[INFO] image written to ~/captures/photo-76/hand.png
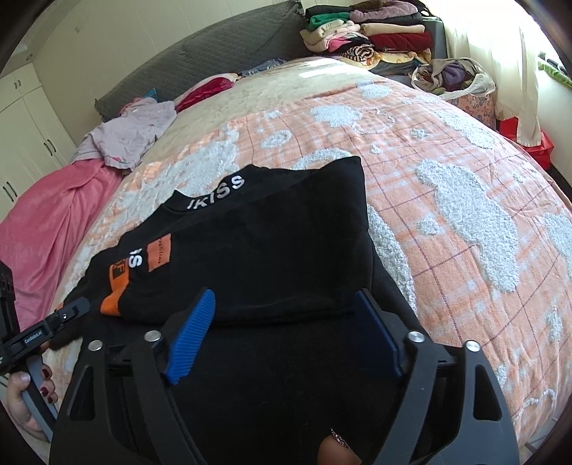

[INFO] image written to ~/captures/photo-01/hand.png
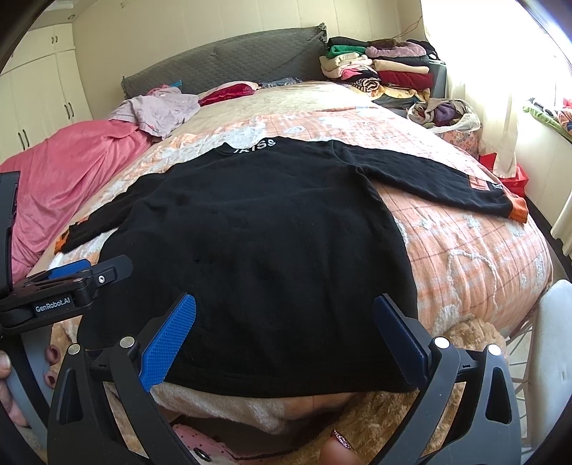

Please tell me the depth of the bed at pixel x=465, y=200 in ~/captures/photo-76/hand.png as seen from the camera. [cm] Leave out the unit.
17.0
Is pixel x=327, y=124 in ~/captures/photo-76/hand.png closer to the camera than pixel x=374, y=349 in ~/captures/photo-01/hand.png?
No
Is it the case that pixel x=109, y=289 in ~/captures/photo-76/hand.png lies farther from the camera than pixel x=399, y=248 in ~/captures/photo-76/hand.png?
Yes
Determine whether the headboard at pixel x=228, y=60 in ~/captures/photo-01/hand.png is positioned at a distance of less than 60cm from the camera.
No
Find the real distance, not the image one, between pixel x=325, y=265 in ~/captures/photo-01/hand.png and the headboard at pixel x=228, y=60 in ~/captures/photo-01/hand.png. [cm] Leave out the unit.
224.0
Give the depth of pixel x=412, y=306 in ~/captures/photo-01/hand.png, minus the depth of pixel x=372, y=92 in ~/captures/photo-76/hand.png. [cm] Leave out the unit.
-26.6
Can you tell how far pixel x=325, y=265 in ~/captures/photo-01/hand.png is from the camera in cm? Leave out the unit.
21.9
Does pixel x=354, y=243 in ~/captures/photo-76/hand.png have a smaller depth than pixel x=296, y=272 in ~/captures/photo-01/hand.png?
Yes
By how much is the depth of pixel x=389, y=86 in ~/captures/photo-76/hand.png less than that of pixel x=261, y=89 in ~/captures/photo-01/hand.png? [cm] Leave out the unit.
104.4
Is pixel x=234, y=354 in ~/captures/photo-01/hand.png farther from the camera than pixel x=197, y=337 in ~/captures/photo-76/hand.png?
Yes
